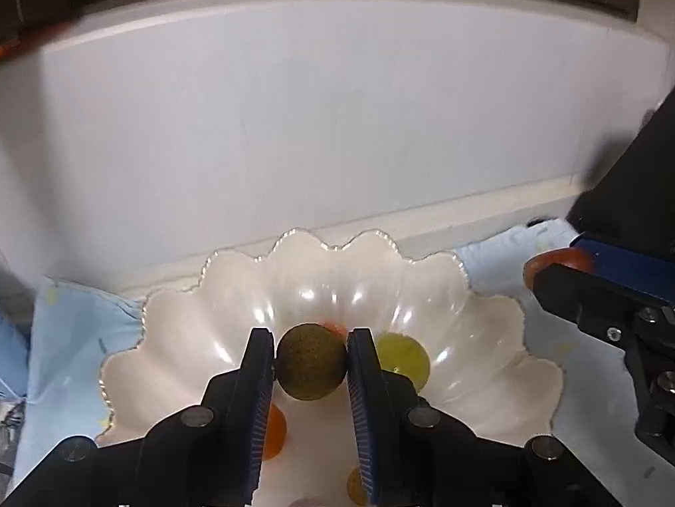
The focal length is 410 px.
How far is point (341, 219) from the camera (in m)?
0.347
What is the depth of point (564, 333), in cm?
30.3
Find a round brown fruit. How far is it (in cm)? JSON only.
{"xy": [312, 355], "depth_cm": 11.0}
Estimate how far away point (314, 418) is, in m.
0.262
